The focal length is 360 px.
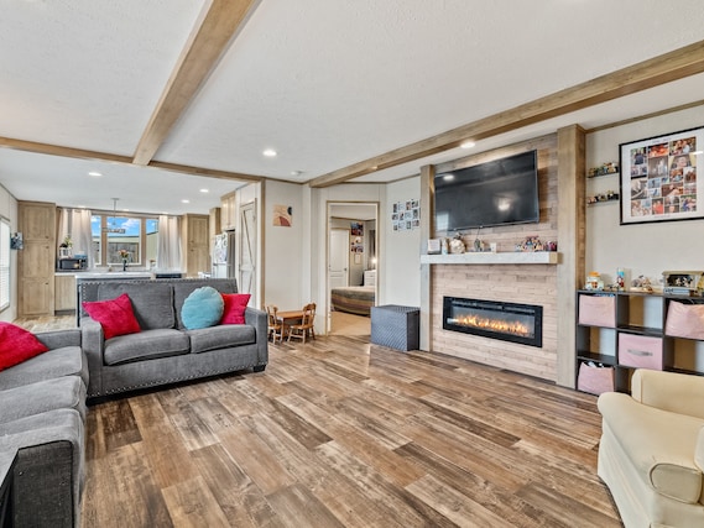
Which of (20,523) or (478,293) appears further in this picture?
(478,293)

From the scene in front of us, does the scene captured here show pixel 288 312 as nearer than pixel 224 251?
Yes

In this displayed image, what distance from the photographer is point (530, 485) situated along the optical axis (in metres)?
1.98

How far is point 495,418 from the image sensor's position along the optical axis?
9.20 feet

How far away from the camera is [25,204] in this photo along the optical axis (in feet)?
24.8

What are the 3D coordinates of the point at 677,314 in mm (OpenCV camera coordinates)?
(2499, 390, 2842)

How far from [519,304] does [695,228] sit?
61.7 inches

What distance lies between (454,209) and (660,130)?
1987 millimetres

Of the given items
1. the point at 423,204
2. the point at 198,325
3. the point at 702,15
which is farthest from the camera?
the point at 423,204

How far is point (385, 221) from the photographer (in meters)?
5.93

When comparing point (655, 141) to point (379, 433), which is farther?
point (655, 141)

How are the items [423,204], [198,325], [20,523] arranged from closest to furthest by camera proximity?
[20,523] → [198,325] → [423,204]

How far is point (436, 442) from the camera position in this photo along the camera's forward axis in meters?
2.43

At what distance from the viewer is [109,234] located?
914cm

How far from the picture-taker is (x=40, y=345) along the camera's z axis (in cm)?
269

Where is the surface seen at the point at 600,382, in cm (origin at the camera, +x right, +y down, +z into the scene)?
(219, 105, 325)

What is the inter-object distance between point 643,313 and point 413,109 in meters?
2.71

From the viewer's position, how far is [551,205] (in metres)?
3.72

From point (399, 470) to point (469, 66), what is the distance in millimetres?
2599

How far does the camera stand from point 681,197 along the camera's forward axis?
3019mm

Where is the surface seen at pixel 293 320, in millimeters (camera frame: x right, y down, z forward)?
(-870, 848, 5425)

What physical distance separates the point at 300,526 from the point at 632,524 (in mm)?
1435

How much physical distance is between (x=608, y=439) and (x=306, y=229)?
4.79m
